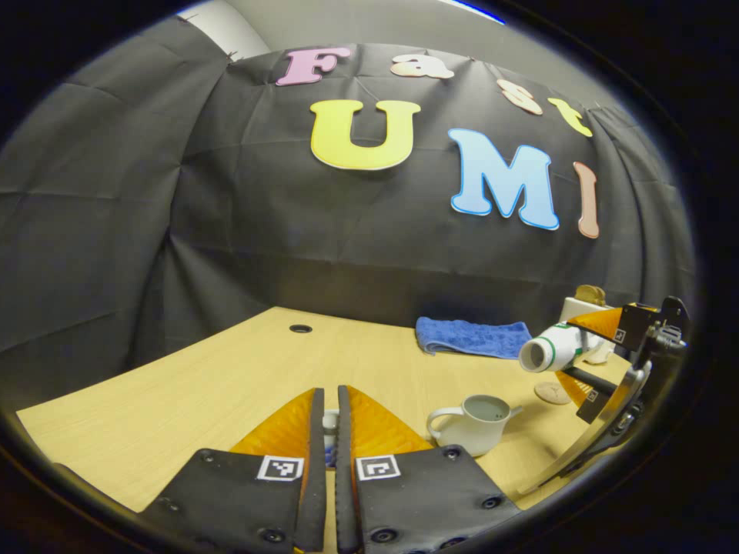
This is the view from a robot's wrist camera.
**Is the point at column 404, row 407 farther from the camera than the point at column 165, row 185, or is it the other way around?
A: the point at column 165, row 185
B: the point at column 404, row 407**
A

**How much distance separates the camera from the point at column 192, row 211?
A: 2393 millimeters
B: 624 millimeters
C: 1222 millimeters**
B

**What's the depth to the point at column 361, row 213?
A: 1252 millimeters
B: 342 millimeters
C: 179 millimeters
D: 655 millimeters**
D

**camera to the point at column 399, row 199 distance pls
A: 2224 millimeters
B: 647 millimeters
C: 1200 millimeters
D: 349 millimeters**
B

**Measure how far the point at column 404, row 407 and the point at column 165, row 185 are from each other.
A: 104 millimeters
B: 456 millimeters
C: 951 millimeters
D: 218 millimeters**
C

**how far away is the point at column 244, row 231 from the point at column 352, row 138
A: 675 millimeters
B: 468 millimeters
C: 324 millimeters
D: 975 millimeters**
B

**How far does the camera sit from the point at column 352, row 138?
A: 637 millimeters
B: 335 millimeters
C: 1214 millimeters**
A

